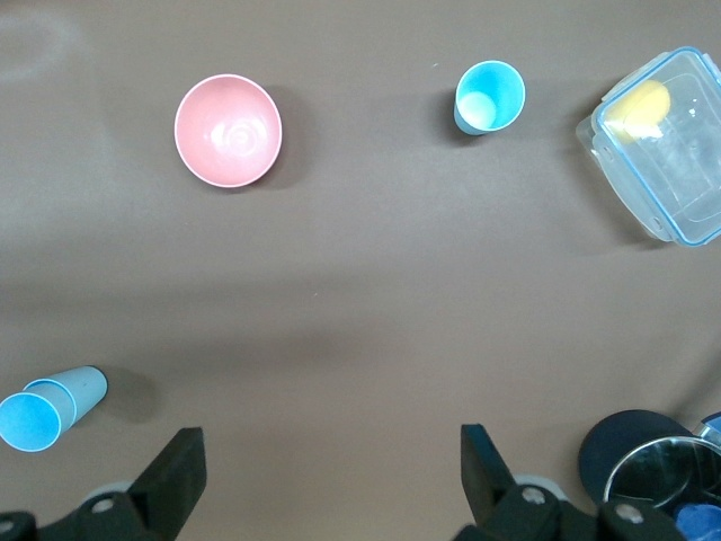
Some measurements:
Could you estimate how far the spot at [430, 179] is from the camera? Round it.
Approximately 57 centimeters.

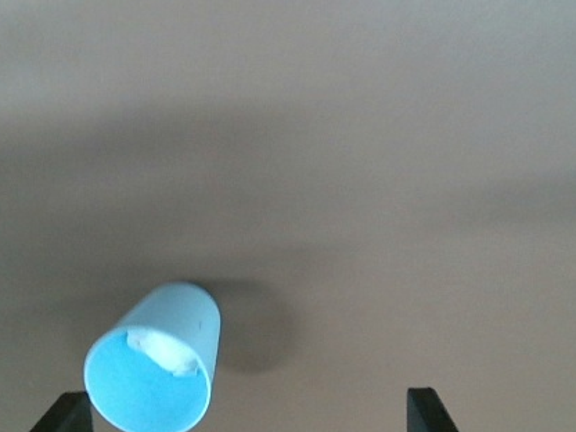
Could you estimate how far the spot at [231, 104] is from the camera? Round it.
Approximately 34 centimeters.

